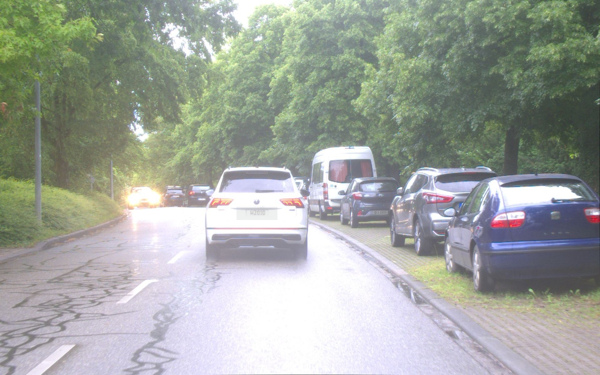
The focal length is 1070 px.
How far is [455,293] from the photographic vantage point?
13.1 meters

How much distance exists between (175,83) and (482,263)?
2957 centimetres

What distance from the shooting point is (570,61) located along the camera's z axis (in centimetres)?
2399

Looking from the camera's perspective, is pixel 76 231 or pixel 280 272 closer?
pixel 280 272

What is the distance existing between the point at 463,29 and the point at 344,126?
32884 mm

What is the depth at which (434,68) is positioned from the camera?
28.4 metres

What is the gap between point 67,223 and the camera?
2899cm

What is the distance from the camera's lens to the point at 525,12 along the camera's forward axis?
82.5 feet

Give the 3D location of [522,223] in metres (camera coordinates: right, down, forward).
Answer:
(2.61, 0.45, 12.44)

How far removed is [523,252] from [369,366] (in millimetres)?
4442

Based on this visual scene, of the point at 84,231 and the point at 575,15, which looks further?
the point at 84,231

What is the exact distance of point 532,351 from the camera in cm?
898

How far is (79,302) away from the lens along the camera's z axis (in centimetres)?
1263

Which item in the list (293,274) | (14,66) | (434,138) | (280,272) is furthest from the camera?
(434,138)

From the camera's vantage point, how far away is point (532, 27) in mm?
25405

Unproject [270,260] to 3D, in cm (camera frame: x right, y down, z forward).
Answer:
(-48, 132, 1855)

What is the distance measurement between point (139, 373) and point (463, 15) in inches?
830

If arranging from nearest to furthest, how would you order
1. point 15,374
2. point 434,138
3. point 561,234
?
point 15,374 → point 561,234 → point 434,138

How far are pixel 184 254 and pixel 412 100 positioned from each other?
10.4m

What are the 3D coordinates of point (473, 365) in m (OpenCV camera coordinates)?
(1.39, 1.43, 8.49)

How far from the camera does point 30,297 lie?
44.1ft

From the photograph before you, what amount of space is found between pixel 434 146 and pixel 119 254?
10.8 meters

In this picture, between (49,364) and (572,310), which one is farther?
(572,310)
